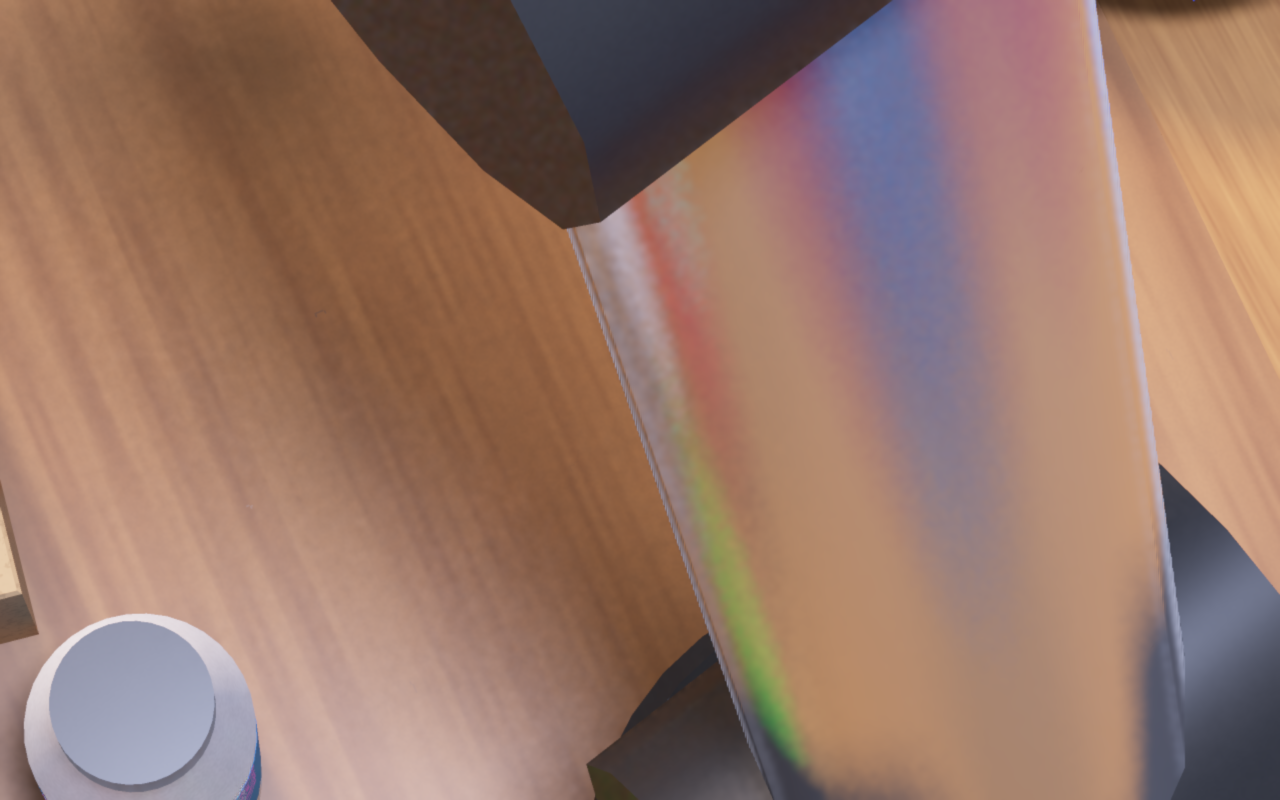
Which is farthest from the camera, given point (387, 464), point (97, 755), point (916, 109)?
point (387, 464)

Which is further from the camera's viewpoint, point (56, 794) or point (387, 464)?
point (387, 464)

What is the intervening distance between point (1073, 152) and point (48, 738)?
14.08 inches

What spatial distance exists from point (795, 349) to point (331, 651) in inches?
16.62

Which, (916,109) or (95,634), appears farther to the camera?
(95,634)

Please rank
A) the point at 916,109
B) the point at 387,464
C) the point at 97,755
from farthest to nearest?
1. the point at 387,464
2. the point at 97,755
3. the point at 916,109

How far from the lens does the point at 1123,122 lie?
3.443ft

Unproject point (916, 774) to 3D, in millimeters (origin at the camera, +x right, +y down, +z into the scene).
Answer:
(42, 56, 734)

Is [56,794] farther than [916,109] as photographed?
Yes

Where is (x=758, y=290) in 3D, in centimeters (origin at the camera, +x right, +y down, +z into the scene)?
(1.4, -1.3, 59.6)

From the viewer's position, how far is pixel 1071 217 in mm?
617

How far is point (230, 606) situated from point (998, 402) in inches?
16.03

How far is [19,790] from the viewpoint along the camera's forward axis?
100.8cm

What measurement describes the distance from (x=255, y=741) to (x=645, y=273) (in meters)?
0.346

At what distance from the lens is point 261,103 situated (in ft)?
3.407

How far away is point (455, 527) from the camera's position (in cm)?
102.4

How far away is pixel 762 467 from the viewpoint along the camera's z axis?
64.5 centimetres

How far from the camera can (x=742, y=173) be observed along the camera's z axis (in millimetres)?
568

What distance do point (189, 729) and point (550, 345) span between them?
17.3 centimetres

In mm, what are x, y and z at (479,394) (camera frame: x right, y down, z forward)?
(-34, -1, 1030)

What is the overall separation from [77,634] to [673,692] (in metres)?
0.128

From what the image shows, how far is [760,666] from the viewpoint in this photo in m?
0.721

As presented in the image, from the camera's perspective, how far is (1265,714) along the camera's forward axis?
0.802 m
